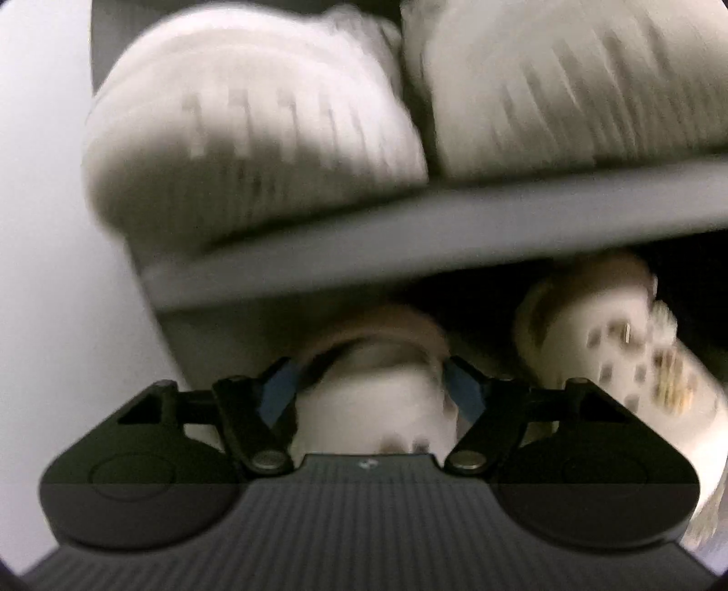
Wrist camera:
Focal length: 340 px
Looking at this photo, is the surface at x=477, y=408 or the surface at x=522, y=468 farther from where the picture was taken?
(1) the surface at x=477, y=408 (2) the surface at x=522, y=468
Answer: 1
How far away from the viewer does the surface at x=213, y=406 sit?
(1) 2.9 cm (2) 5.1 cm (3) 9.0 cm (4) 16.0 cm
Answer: 3
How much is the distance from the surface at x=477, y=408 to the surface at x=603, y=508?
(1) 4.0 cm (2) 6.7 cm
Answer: 2
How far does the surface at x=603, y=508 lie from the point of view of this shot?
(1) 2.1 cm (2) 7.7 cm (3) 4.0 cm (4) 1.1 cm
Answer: 3
